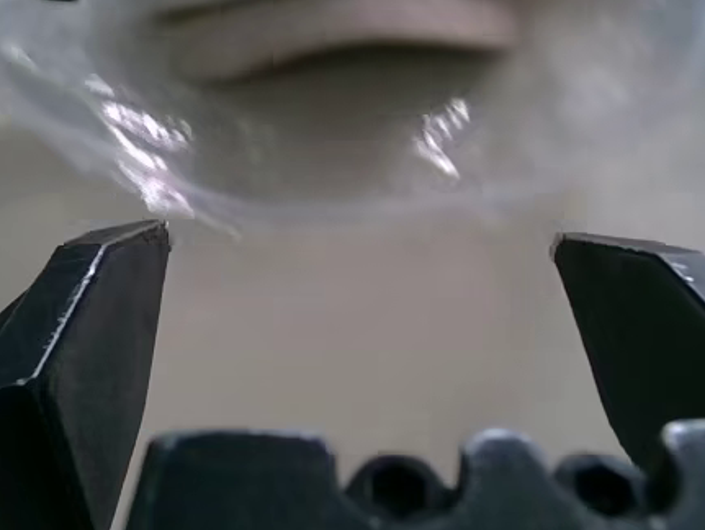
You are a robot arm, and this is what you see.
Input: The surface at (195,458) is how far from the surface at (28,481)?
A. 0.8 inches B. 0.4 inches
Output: A
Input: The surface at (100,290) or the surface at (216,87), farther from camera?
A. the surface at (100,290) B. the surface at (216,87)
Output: B
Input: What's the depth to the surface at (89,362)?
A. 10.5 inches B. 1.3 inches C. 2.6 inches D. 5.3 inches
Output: C
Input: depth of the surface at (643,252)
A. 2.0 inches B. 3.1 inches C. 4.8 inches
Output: B
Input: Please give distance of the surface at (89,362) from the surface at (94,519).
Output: 0.6 inches.
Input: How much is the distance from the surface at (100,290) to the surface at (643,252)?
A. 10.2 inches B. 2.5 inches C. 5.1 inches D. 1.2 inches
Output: B
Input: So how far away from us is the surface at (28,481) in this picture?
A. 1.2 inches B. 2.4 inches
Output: B
